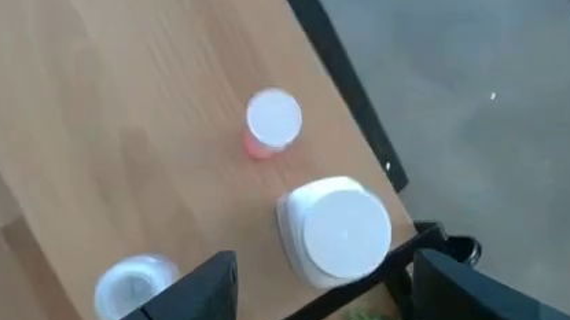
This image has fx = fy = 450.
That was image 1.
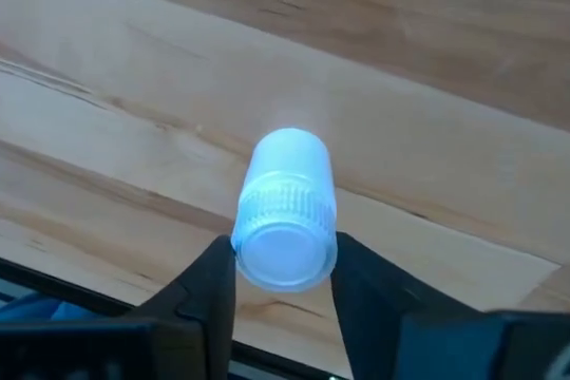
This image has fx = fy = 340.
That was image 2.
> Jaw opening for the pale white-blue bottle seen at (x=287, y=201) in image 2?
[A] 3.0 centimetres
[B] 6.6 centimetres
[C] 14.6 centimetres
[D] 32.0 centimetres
[A]
